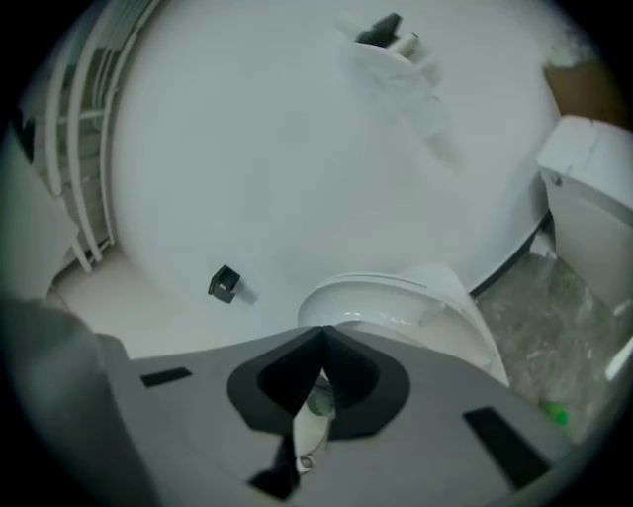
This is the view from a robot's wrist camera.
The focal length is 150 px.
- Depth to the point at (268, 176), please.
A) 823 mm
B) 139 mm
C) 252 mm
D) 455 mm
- D)
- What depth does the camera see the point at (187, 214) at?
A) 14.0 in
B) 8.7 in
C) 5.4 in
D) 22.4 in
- D)
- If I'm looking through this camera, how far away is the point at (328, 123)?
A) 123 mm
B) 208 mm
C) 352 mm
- C)
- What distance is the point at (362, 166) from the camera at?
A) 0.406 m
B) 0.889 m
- A)
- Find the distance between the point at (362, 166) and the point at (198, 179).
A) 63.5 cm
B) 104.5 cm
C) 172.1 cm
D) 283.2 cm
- A)
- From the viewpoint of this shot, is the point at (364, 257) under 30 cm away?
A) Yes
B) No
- B)
